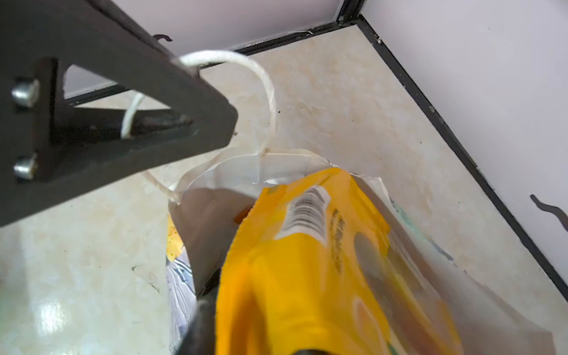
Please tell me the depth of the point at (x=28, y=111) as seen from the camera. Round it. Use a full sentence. The point at (x=28, y=111) sits 3 inches from the camera.
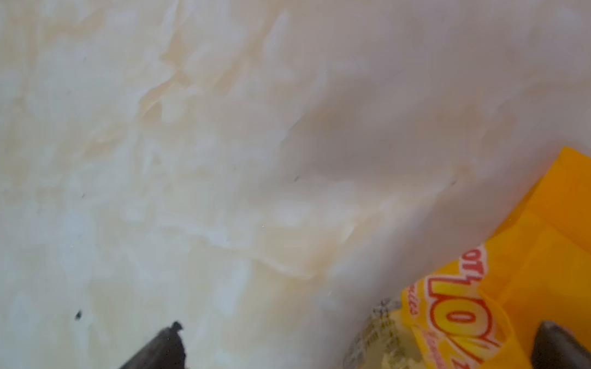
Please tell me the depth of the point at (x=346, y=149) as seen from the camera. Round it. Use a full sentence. The point at (x=346, y=149) sits 5 inches from the camera.
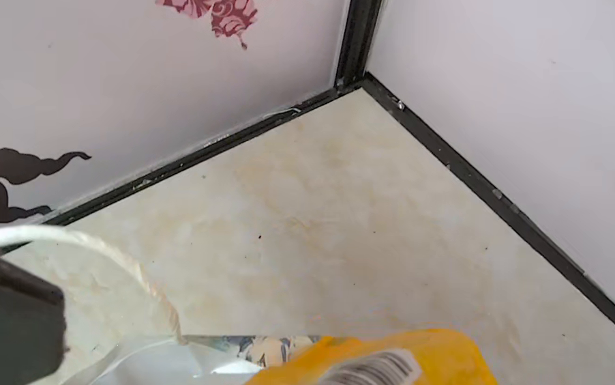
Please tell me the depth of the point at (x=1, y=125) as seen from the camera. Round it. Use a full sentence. The point at (x=1, y=125) sits 17 inches from the camera.
